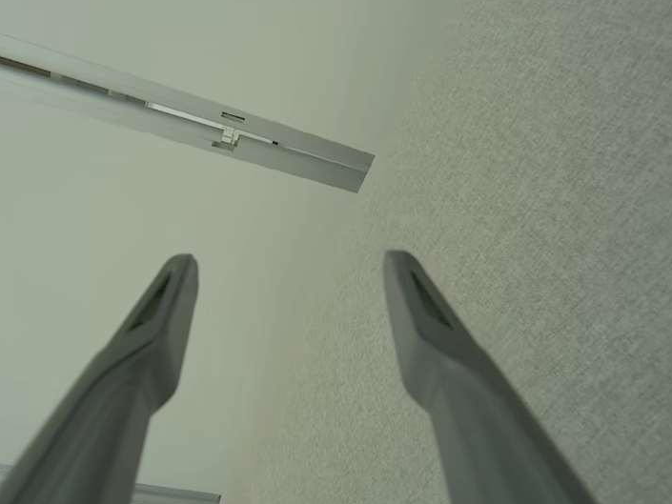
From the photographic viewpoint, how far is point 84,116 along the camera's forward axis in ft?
2.176

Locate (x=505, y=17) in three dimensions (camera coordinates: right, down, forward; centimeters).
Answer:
(10.4, -14.5, 29.6)

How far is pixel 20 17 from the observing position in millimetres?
570

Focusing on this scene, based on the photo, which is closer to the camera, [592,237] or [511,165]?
[592,237]

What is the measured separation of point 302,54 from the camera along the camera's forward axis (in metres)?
0.659

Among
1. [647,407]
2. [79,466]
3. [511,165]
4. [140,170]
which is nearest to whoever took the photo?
[79,466]

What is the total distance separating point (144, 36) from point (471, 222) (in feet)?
1.819

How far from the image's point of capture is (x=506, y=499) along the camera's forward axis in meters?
0.066

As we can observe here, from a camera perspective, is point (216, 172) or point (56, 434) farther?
point (216, 172)

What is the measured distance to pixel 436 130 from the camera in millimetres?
341

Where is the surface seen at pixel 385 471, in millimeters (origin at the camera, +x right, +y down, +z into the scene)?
(29, 130, 292)

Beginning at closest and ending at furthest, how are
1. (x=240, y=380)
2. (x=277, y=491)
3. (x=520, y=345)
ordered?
1. (x=520, y=345)
2. (x=277, y=491)
3. (x=240, y=380)

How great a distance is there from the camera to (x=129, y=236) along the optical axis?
79.2 cm

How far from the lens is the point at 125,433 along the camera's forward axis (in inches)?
2.75

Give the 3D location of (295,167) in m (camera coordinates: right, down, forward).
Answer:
(-0.067, -0.140, 0.766)

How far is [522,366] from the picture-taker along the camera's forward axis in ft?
0.718

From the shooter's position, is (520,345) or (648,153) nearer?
(648,153)

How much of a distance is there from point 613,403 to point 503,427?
0.132m

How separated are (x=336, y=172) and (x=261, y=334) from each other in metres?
0.388

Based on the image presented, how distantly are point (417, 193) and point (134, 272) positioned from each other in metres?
0.662

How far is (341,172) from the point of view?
2.574 feet

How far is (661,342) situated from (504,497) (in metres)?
0.135

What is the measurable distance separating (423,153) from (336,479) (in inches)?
9.48
